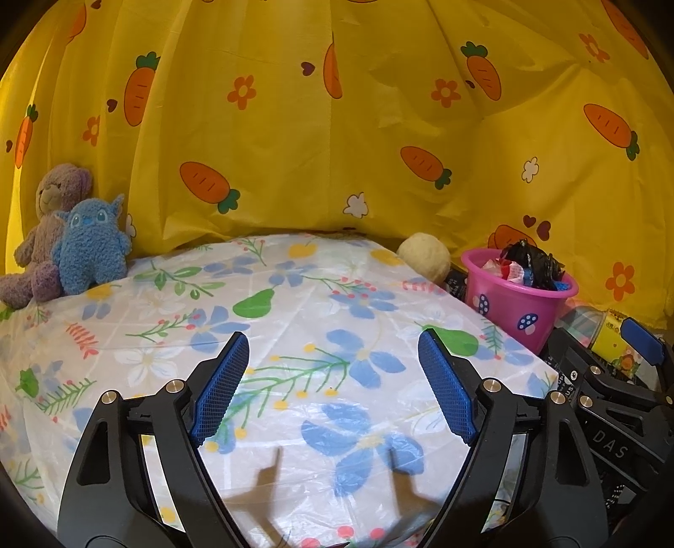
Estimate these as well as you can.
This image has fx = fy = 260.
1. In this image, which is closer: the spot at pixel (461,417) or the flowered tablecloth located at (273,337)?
the spot at pixel (461,417)
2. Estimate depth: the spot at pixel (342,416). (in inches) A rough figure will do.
around 8 inches
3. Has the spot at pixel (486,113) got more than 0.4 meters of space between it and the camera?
yes
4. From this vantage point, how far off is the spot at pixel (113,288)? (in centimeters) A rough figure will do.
around 35 centimeters
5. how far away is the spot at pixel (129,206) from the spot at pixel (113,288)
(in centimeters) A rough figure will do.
around 18 centimeters
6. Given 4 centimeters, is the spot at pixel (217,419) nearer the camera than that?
no
